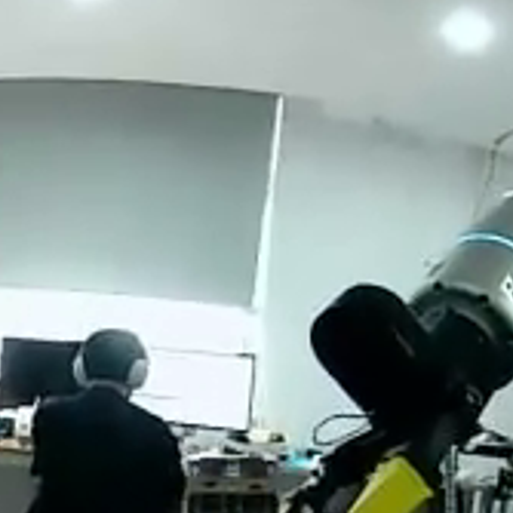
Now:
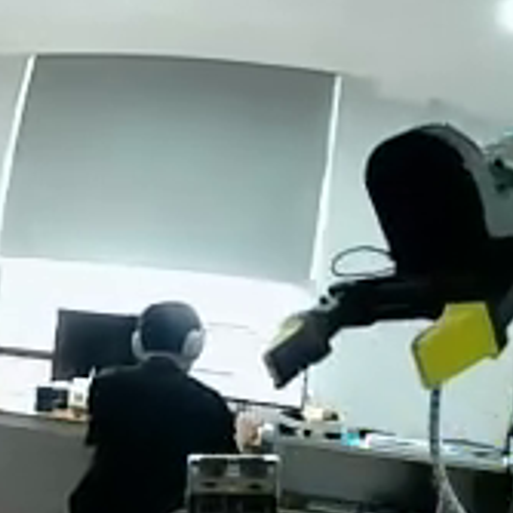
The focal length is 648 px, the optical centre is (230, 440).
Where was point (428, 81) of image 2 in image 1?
[371, 100]
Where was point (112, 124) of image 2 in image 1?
[55, 150]
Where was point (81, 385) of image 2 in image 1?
[26, 414]
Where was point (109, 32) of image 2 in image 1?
[52, 57]
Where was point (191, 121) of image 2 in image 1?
[134, 145]
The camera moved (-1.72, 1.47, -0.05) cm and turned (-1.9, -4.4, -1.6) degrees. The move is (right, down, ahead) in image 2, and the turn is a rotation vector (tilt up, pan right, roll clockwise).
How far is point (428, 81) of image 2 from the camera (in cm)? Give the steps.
In image 1: (371, 100)
Lens distortion: too large to triangulate
Depth ~ 277.4 cm
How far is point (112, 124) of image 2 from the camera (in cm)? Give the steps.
In image 1: (55, 150)
Lens distortion: too large to triangulate
Depth ~ 299.9 cm
